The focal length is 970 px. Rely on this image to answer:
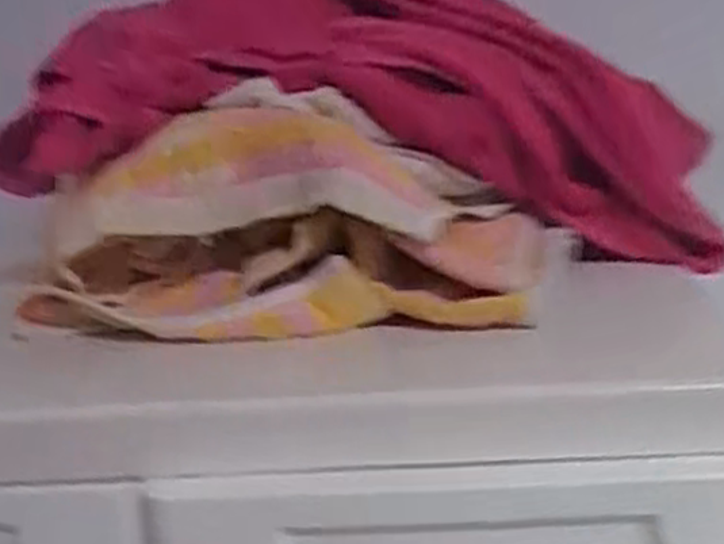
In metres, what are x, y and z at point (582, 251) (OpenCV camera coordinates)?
(0.117, -0.011, 0.511)

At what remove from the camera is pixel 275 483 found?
367 mm

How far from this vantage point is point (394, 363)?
44.6 cm

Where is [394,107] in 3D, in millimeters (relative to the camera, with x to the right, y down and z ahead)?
(16, -83, 489)

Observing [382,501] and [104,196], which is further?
[104,196]

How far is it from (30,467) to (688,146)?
1.332 ft

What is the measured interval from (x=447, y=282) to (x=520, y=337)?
0.041m

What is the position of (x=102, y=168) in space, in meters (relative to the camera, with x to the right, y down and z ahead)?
(-0.127, -0.051, 0.481)

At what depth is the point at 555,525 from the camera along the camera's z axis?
353mm

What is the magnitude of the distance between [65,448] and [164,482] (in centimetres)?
4.0

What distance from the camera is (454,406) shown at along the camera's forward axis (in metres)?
0.356

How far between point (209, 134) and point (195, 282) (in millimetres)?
74

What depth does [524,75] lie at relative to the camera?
0.494 m

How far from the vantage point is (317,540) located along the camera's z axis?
0.365 metres

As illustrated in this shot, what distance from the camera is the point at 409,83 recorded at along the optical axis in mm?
477

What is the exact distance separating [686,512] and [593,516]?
0.033m

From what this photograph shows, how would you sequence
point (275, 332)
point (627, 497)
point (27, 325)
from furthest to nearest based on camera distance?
1. point (27, 325)
2. point (275, 332)
3. point (627, 497)

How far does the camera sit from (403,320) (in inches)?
17.42

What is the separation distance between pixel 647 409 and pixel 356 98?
0.219 metres

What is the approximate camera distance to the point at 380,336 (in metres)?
0.445

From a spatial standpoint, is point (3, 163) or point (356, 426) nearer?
point (356, 426)

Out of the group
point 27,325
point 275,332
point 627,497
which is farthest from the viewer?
point 27,325

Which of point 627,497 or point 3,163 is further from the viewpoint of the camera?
point 3,163
